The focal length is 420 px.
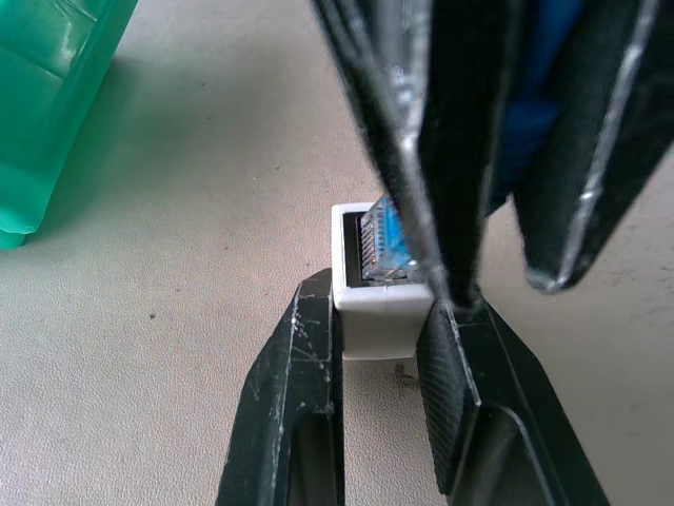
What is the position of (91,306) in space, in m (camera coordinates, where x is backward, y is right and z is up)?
(-0.104, -0.062, -0.013)

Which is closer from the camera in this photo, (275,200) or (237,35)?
(275,200)

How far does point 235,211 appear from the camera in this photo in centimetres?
11.7

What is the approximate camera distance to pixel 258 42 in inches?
6.21

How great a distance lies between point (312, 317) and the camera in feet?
0.24

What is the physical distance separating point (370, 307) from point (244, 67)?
0.379 feet

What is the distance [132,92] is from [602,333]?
165 millimetres

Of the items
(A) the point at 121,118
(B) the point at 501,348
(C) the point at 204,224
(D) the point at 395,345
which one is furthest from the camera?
(A) the point at 121,118

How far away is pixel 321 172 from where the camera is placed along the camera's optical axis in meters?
0.12

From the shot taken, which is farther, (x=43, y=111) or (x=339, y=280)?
(x=43, y=111)

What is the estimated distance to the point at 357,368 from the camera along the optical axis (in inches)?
3.72

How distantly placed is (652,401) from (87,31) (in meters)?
0.17

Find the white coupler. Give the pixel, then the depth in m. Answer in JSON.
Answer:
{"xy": [381, 299], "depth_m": 0.073}

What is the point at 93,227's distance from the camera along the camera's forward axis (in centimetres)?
11.7

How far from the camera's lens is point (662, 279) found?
0.10m

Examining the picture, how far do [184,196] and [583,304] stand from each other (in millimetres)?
108

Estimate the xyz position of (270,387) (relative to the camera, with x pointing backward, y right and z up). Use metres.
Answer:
(-0.062, -0.010, -0.020)

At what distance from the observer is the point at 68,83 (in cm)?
11.1
